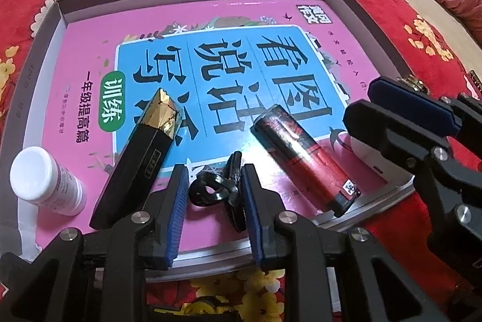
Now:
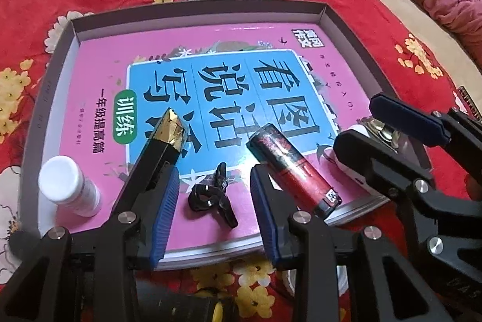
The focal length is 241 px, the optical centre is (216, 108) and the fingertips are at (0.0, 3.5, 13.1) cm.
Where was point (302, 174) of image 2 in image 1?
[315, 163]
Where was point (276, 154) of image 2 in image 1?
[286, 140]
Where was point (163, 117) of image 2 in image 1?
[153, 99]
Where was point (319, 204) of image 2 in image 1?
[336, 197]
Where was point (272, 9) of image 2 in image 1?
out of view
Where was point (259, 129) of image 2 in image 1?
[265, 112]
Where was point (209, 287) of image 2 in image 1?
[209, 296]
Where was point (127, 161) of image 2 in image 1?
[114, 150]
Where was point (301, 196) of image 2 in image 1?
[316, 188]
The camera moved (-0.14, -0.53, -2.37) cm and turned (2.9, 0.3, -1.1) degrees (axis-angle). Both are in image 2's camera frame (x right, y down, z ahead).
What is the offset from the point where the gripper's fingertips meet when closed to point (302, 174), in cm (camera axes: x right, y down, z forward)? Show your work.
Same point in image 1: (315, 163)
Lens distortion: too large to triangulate
Estimated depth ~ 15.1 cm
Right of the camera ~ 5.8 cm
Down from the camera ~ 4.4 cm
Offset = (right, down, depth) - fingertips = (5.8, 4.4, 15.1) - (0.0, 3.5, 13.1) = (5.8, 0.9, 2.0) cm
Would closing now pinch that exact spot? no
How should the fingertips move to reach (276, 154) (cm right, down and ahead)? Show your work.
Same point in image 1: (286, 140)
Lens distortion: small
Corrected for the turn = (286, 140) rotated by (-2.9, -0.3, 1.1) degrees = (284, 154)
Parallax in x = 284 - 276 = 8 px, too small to triangulate
Estimated depth ~ 15.9 cm
Right of the camera ~ 4.1 cm
Down from the camera ~ 3.1 cm
Offset = (right, down, depth) - fingertips = (4.1, 3.1, 15.9) - (0.0, 3.5, 13.1) = (4.1, -0.4, 2.8) cm
Would closing now pinch that exact spot? no
